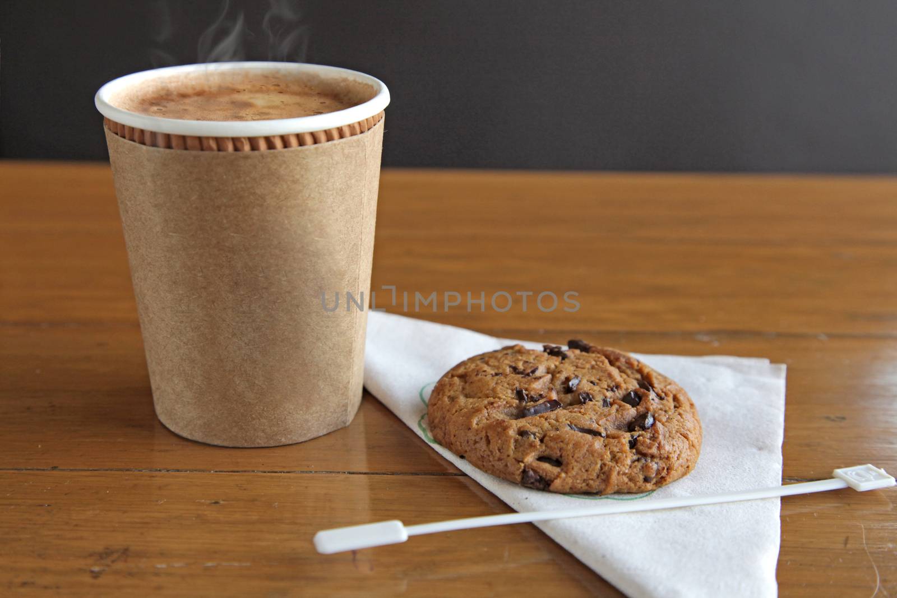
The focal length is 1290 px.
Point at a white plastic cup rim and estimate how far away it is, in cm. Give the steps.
Position in the image: (246, 124)
Opposite edges: (96, 105), (387, 100)
Apparent size = √((387 - 96)² + (105 - 100)²) = 291 px
Actual size ≈ 7.2 cm
Distance from the camera = focal length × actual size / apparent size = 1290 × 7.2 / 291 = 31.9 cm
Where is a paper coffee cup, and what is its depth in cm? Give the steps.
Position in the image: (249, 259)
Opposite edges: (237, 63), (262, 445)
Apparent size = √((262 - 237)² + (445 - 63)²) = 383 px
Actual size ≈ 9.9 cm
Distance from the camera = focal length × actual size / apparent size = 1290 × 9.9 / 383 = 33.3 cm
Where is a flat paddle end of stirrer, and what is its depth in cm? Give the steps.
Position in the image: (360, 537)
Opposite edges: (314, 542), (406, 531)
Apparent size = √((406 - 314)² + (542 - 531)²) = 93 px
Actual size ≈ 2.1 cm
Distance from the camera = focal length × actual size / apparent size = 1290 × 2.1 / 93 = 29.1 cm
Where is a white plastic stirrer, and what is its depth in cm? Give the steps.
Position in the image: (399, 532)
Opposite edges: (314, 541), (892, 478)
Apparent size = √((892 - 314)² + (541 - 478)²) = 581 px
Actual size ≈ 13.9 cm
Distance from the camera = focal length × actual size / apparent size = 1290 × 13.9 / 581 = 30.9 cm
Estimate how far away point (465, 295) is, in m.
0.46
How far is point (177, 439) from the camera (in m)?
0.36
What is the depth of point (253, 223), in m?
0.32
